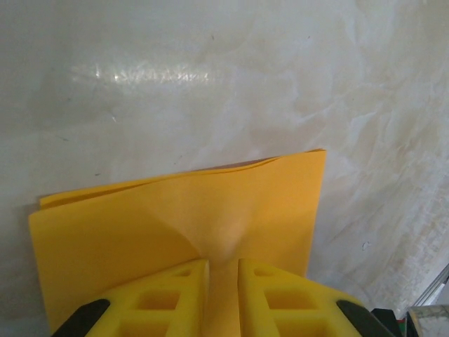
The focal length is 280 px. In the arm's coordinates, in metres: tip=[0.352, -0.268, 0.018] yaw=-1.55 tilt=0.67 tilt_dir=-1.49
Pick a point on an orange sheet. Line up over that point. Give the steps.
Orange sheet: at (103, 236)
Spot straight below the gripper: (218, 268)
Gap right in the image ≈ -0.033 m
Gap up in the image ≈ 0.029 m
Image right, in the arm's axes = (cos(yaw), sin(yaw)) = (cos(-1.55), sin(-1.55)) = (0.021, -1.000)
Image up, in the arm's axes = (-sin(yaw), cos(yaw)) = (1.000, 0.021)
Move = gap right * image right + gap up * image up = -0.033 * (0.021, -1.000) + 0.029 * (1.000, 0.021) = (0.028, 0.034) m
Goal = tip + move = (0.352, -0.268) + (0.028, 0.034) = (0.380, -0.234) m
Length of the move = sqrt(0.028^2 + 0.034^2) = 0.044 m
Lined up already (within 0.02 m)? 0.044 >= 0.02, so no
